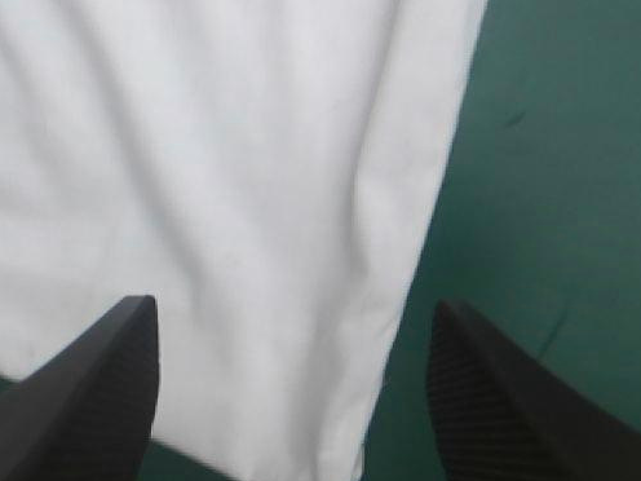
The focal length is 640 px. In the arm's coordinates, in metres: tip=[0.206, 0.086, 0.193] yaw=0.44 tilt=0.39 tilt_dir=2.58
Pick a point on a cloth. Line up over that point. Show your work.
Cloth: pixel (186, 98)
Spot straight below the gripper: (353, 255)
Error right in the picture ≈ -0.063 m
Error up in the picture ≈ 0.056 m
Picture right, in the arm's axes = (cos(yaw), sin(yaw)) = (cos(0.44), sin(0.44)) = (0.905, 0.426)
Picture up, in the arm's axes = (-sin(yaw), cos(yaw)) = (-0.426, 0.905)
Move = error right * picture right + error up * picture up = -0.063 * (0.905, 0.426) + 0.056 * (-0.426, 0.905) = (-0.081, 0.024) m
Target = tip + move = (0.206, 0.086) + (-0.081, 0.024) = (0.125, 0.110) m
Length of the move = sqrt((-0.081)^2 + 0.024^2) = 0.084 m
Lined up already (within 0.02 m)? 0.084 >= 0.02, so no
